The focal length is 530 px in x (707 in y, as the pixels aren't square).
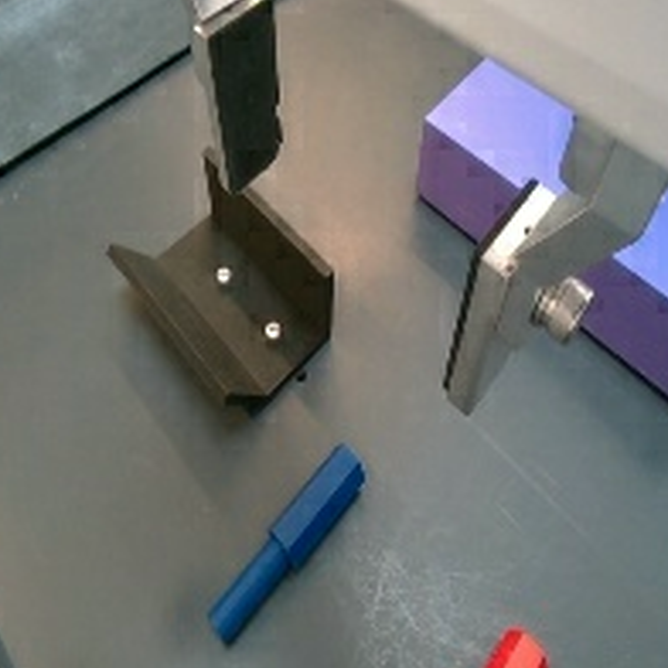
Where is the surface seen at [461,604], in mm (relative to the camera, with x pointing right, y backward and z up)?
(68, -277, -108)

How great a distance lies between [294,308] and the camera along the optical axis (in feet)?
1.17

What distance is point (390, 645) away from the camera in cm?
26.7

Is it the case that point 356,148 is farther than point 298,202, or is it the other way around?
point 356,148

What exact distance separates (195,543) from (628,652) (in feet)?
0.76

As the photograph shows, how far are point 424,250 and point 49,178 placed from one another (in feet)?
0.98

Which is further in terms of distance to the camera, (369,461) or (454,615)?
(369,461)

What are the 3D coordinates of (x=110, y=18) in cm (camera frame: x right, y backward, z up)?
(-19.1, -45.8, 20.3)

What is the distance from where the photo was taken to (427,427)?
12.81 inches

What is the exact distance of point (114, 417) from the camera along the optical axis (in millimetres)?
323

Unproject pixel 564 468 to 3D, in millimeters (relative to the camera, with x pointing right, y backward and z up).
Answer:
(136, -315, -60)

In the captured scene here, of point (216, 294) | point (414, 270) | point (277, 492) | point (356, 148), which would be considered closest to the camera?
point (277, 492)

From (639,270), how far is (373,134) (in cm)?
22.2

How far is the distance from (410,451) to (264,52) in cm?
20.8

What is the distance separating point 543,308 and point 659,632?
235mm

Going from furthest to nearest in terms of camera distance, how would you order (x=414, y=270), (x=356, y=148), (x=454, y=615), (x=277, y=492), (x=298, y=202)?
(x=356, y=148) → (x=298, y=202) → (x=414, y=270) → (x=277, y=492) → (x=454, y=615)

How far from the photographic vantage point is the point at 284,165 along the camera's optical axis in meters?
0.43

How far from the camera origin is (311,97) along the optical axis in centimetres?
47.3

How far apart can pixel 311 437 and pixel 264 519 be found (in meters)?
0.05

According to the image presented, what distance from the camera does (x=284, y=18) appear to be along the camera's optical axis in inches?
20.81

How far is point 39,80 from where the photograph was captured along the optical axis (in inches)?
16.88

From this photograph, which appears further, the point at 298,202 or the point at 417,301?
the point at 298,202

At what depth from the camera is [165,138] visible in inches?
17.47
